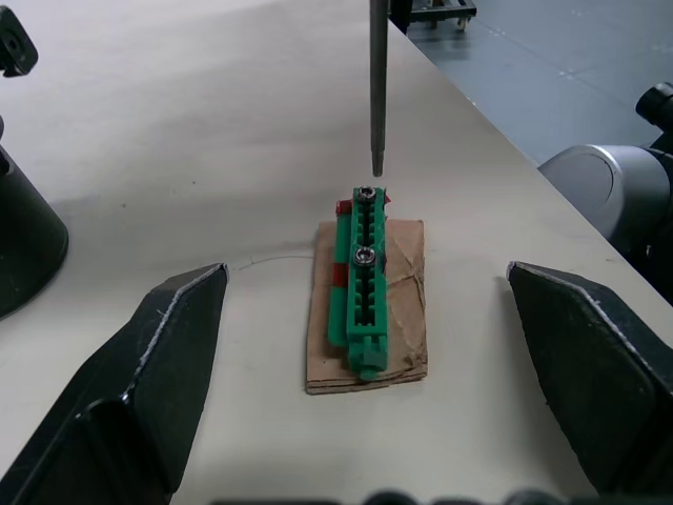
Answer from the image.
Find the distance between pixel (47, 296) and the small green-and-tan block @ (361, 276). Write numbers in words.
Nine centimetres.
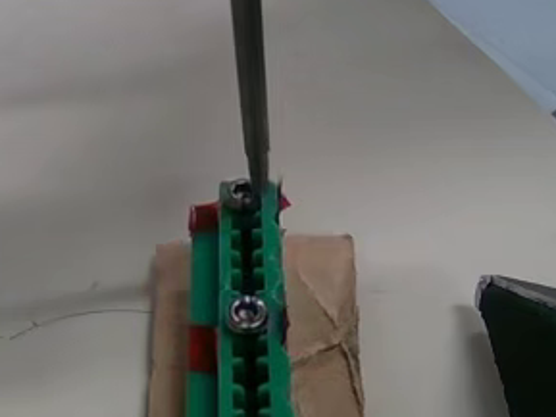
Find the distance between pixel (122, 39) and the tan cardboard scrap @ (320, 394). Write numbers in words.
Ten centimetres.
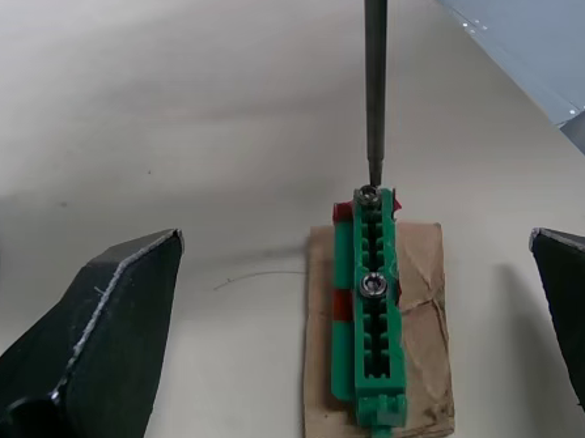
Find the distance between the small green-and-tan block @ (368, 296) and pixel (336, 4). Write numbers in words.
Fourteen centimetres.
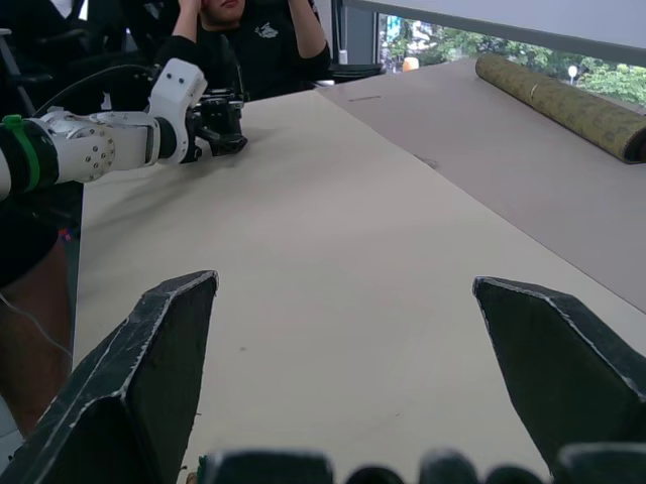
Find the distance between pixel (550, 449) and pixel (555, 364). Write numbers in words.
Two centimetres.
